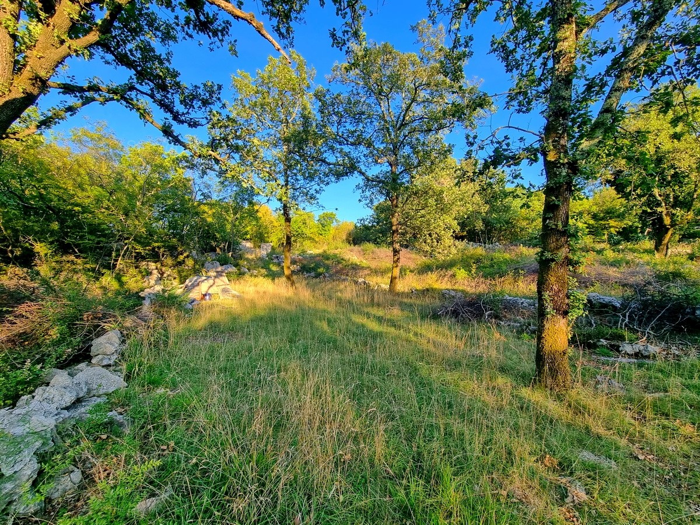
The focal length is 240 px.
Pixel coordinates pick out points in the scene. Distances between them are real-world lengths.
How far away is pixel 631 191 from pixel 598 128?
3.06ft

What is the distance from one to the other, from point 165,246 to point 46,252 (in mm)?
4987

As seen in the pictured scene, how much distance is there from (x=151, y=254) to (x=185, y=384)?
37.2 ft

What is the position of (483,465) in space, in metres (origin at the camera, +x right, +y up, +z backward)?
(1.23, -1.86, -2.23)

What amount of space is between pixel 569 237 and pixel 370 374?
3453 millimetres

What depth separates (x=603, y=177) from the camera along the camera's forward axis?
328cm

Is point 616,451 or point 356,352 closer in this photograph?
point 616,451

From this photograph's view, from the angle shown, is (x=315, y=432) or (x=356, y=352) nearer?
(x=315, y=432)

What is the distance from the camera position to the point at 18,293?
4.24 metres

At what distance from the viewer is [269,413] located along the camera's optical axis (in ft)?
9.24

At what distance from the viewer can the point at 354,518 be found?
1.83 meters

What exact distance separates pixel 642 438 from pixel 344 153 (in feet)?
31.2

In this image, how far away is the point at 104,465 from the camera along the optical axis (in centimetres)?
209

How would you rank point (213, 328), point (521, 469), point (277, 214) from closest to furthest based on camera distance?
point (521, 469), point (213, 328), point (277, 214)

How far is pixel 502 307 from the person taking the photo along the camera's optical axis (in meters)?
7.30

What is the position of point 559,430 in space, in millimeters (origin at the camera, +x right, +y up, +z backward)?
(2313, -1850, -2684)

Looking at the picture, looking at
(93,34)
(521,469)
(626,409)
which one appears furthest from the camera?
(93,34)

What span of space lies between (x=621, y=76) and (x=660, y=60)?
31 cm

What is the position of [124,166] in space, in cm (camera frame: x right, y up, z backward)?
(-959, 408, -1035)

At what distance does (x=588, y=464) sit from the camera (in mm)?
2252

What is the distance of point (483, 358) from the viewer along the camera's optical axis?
4344 mm

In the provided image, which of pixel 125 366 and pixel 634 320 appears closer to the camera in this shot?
pixel 125 366

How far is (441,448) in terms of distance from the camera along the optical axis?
93.8 inches
